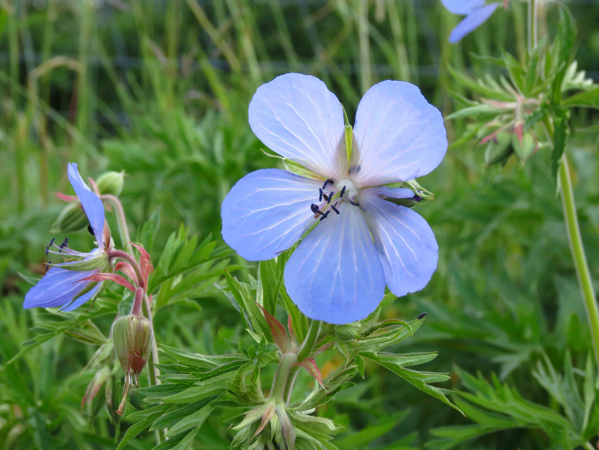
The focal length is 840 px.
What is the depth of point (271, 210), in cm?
14.8
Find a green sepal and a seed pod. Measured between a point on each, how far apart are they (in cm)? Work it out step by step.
Green sepal: pixel (348, 137), depth ≈ 15.1 cm
Seed pod: pixel (132, 343), depth ≈ 15.2 cm
Offset in the image plane ≈ 5.4 cm
Depth offset = 15.2 - 15.1 = 0.1 cm
Straight-line distance = √(offset in the image plane² + depth offset²) = √(5.4² + 0.1²) = 5.4 cm
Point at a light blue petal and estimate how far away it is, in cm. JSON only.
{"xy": [336, 270], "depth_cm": 14.4}
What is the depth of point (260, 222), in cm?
14.6
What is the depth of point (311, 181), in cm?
15.4
